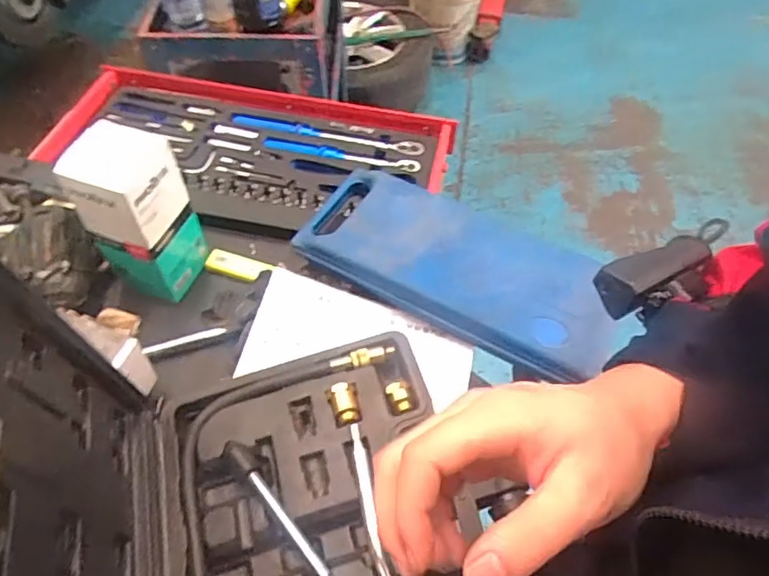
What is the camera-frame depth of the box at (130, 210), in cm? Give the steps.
Edge pixels: (87, 128), (185, 295)
True size parallel to the image plane ≈ 18.8 cm
Size in pixels = √((185 - 87)² + (295 - 128)²) = 194 px
Focal length ≈ 570 px
Depth = focal length · true size / size in pixels = 570 · 18.8 / 194 = 55.2 cm
